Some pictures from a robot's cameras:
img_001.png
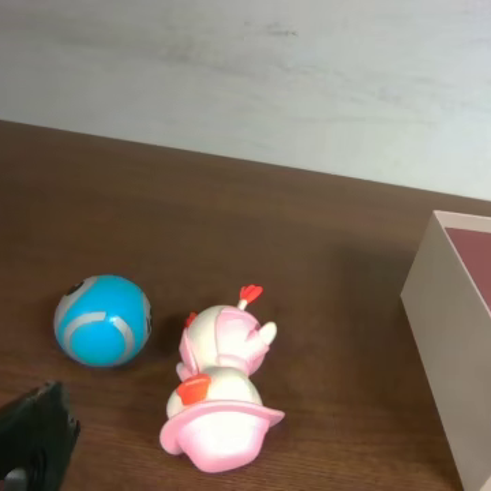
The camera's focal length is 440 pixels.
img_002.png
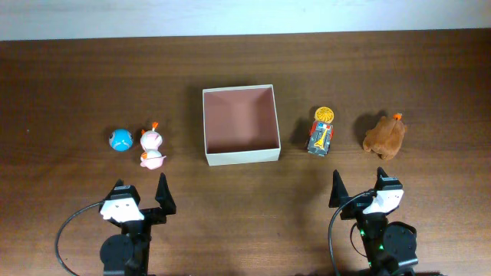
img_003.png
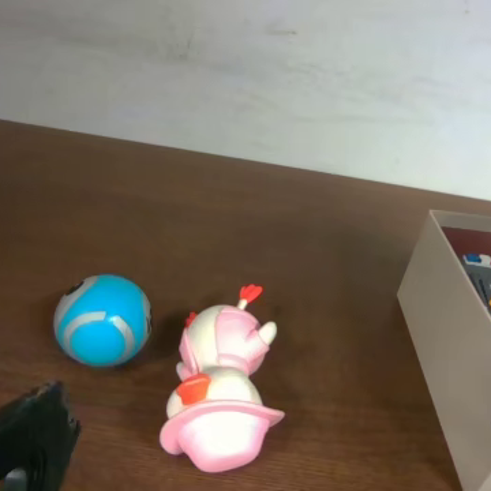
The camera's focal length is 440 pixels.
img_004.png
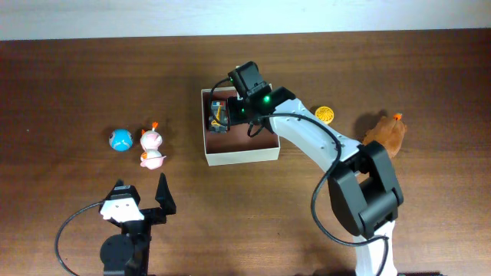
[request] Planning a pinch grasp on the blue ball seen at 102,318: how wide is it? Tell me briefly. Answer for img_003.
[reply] About 5.6 cm.
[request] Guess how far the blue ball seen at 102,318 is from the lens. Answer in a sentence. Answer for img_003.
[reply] The blue ball seen at 102,318 sits about 26.4 cm away.
